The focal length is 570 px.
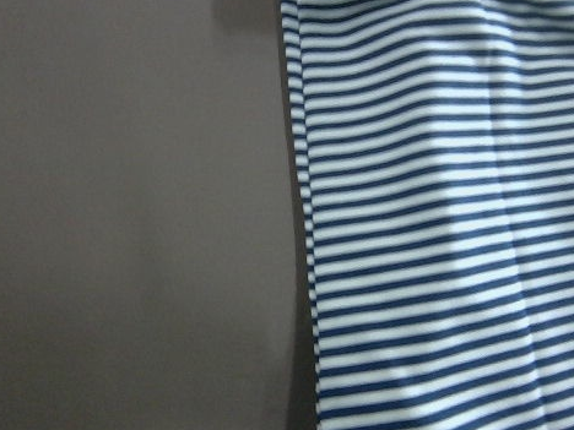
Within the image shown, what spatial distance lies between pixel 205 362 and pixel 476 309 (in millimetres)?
100

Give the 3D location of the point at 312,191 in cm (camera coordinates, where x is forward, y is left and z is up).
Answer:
(21.2, -0.9, 0.9)

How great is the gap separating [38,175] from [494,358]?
17.7 centimetres

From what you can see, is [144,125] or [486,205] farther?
[486,205]

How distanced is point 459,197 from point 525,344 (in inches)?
2.40

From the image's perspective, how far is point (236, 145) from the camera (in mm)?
208

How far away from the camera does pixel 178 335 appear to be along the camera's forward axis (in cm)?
19.4

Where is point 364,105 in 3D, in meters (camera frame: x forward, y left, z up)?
(0.220, -0.030, 0.042)

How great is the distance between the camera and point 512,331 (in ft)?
0.722

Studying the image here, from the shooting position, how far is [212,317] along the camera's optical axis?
197mm

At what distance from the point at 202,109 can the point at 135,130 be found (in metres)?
0.026

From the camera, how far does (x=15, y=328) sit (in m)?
0.184

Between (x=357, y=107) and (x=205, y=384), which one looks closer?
(x=205, y=384)

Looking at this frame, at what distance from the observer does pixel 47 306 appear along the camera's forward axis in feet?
0.614

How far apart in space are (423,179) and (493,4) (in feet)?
0.279

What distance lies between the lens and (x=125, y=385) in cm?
18.8

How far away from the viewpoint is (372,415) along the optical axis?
0.651 ft

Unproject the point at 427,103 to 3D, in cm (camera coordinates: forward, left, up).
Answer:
(21.9, -5.4, 4.3)

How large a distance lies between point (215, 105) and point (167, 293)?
0.070 metres

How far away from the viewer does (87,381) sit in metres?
0.186
